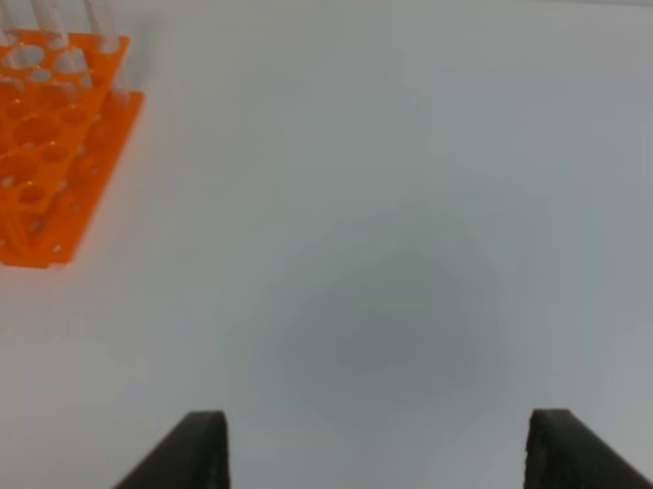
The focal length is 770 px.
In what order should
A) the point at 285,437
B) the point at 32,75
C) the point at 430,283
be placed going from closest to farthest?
1. the point at 285,437
2. the point at 430,283
3. the point at 32,75

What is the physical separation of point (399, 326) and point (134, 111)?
24.6 cm

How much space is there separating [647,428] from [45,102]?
39.3 centimetres

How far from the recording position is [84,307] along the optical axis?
0.437 metres

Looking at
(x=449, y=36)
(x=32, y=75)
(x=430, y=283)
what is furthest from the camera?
(x=449, y=36)

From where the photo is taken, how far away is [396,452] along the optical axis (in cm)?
37.7

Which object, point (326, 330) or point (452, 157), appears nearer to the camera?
point (326, 330)

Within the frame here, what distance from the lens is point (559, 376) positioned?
0.404m

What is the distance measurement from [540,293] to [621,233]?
0.073 metres

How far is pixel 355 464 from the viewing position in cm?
37.4

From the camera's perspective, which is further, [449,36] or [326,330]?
[449,36]

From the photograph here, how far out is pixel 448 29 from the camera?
608 mm

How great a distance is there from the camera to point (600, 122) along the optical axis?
0.535 m

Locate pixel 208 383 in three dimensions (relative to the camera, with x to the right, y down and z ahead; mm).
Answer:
(-61, 73, 404)

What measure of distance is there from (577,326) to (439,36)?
0.278 meters

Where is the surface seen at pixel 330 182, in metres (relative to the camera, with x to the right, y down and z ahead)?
(0.002, -0.040, 0.499)

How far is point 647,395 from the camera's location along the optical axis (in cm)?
39.5

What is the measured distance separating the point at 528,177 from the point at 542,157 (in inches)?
0.89

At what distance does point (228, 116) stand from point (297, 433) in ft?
0.809

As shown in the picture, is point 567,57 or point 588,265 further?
point 567,57

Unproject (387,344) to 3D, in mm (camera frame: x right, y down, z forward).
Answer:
(33, 54, 418)

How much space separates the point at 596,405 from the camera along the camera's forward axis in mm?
392

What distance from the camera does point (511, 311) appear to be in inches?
16.97
